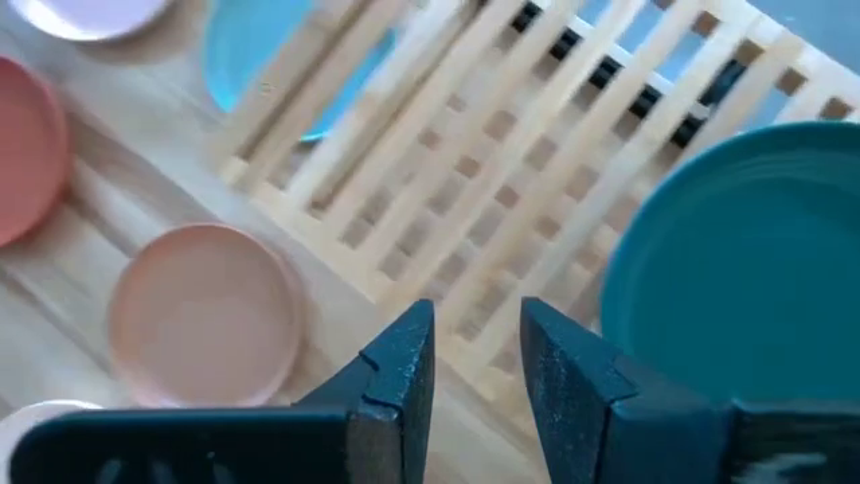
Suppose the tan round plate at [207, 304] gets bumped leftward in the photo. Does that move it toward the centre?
No.
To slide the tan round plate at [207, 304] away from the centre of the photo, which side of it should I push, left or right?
Right.
